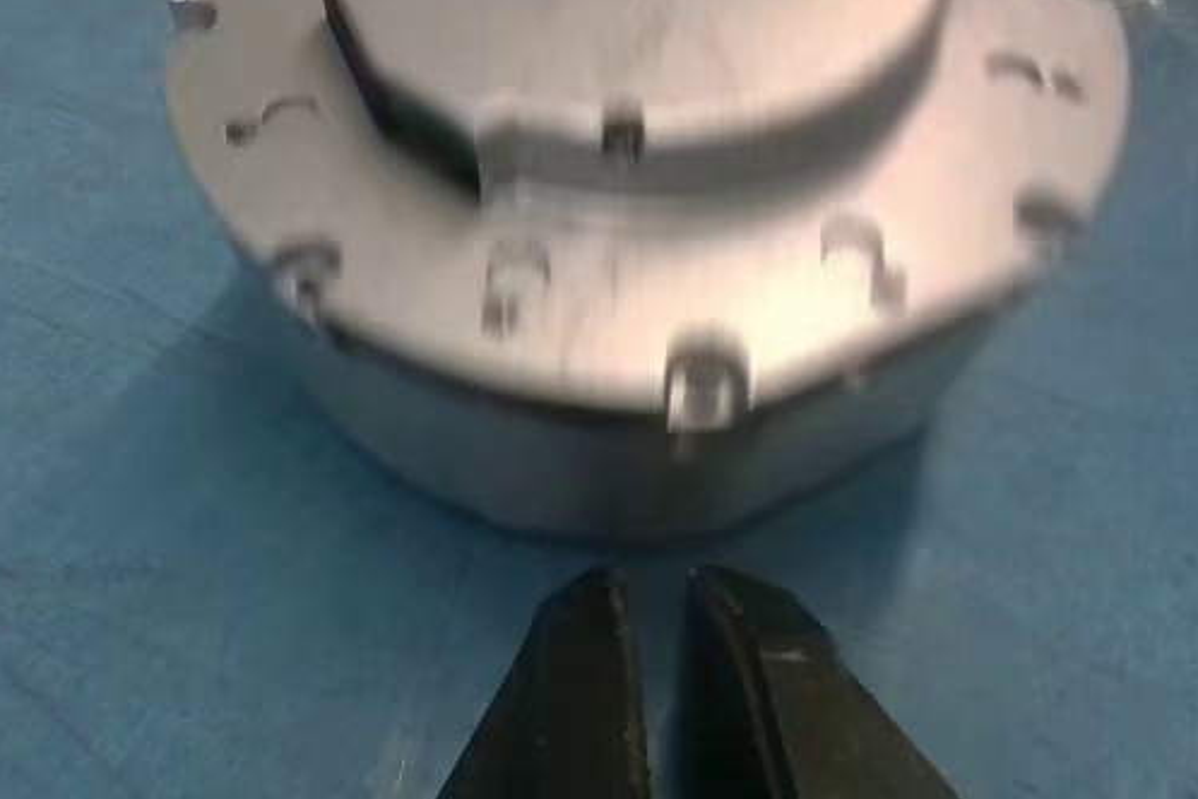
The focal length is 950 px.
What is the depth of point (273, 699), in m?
0.09
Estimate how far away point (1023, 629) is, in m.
0.10
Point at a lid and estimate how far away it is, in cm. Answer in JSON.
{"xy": [629, 32], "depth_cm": 7.9}
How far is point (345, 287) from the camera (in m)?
0.08
